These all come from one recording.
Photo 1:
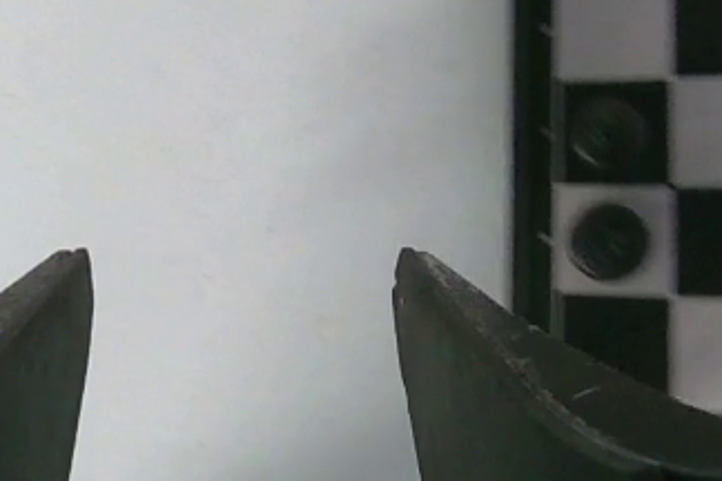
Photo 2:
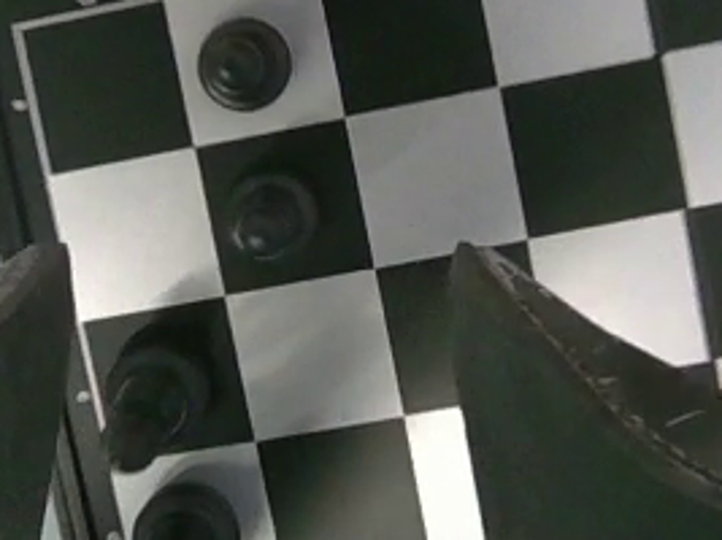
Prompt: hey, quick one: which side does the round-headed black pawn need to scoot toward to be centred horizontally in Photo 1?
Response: left

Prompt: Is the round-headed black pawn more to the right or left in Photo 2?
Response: left

